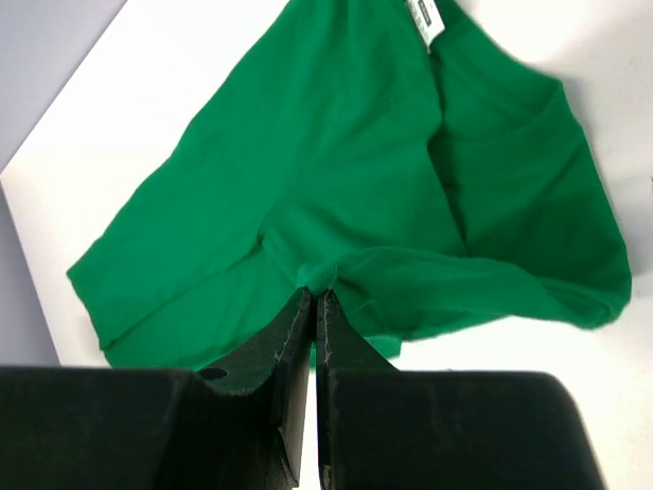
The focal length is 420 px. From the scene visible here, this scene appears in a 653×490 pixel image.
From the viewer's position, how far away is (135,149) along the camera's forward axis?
1.465 ft

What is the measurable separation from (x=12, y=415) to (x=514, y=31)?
26.2 cm

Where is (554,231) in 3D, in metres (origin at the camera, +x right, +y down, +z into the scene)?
(0.126, -0.007, 0.228)

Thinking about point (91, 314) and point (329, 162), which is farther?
point (91, 314)

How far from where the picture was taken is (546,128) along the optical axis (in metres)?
0.219

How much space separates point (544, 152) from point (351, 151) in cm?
12.1

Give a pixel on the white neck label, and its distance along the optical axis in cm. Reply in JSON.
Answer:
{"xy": [426, 17], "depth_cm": 24.3}

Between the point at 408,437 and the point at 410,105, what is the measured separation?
253 millimetres

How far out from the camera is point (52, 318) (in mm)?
679

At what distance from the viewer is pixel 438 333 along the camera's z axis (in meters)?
0.279

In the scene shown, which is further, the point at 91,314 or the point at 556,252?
the point at 91,314

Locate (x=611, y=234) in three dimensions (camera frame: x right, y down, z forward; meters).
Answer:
(0.147, -0.005, 0.212)

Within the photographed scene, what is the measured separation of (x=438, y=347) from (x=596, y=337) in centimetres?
9.4

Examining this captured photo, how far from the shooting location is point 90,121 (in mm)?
490

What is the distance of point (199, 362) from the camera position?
45.0 cm

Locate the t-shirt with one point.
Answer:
[321,274]

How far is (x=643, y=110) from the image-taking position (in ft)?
0.646

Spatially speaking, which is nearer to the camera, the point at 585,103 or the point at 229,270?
the point at 585,103

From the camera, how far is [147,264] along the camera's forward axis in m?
0.473
